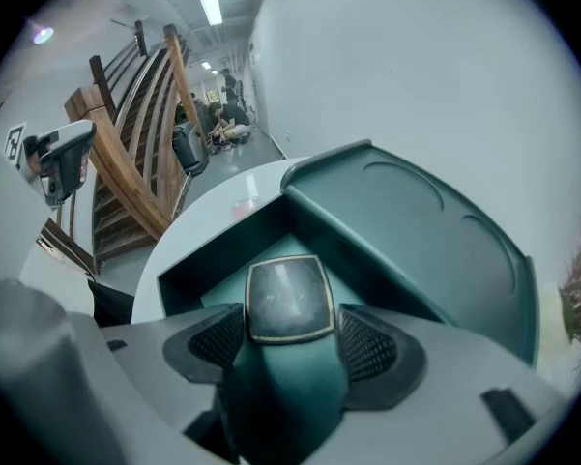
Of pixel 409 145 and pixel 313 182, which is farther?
pixel 409 145

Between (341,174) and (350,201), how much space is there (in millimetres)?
35

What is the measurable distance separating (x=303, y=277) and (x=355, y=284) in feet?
0.139

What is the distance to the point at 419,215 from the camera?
87 millimetres

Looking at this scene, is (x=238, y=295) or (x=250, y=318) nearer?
(x=250, y=318)

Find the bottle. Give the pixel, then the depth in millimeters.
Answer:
[288,312], 96 millimeters

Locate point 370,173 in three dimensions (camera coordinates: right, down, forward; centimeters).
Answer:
(7.4, -5.4, 11.9)

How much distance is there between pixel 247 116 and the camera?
227.6 centimetres

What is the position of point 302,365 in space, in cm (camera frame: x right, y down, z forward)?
(0.9, 9.8, 8.4)

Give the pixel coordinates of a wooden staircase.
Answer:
(126, 151)

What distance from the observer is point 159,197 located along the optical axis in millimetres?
1039

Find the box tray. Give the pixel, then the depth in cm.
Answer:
(208,276), 11.6 cm

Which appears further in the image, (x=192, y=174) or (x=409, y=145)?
(x=192, y=174)

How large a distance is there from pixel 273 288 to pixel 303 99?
120.9cm

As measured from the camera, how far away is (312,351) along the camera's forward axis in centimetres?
8.9

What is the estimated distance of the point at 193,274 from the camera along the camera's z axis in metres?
0.103

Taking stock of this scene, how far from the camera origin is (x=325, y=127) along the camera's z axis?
27.64 inches

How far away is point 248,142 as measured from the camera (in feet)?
7.856

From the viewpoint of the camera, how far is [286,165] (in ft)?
0.902

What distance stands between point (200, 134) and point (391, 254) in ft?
9.089
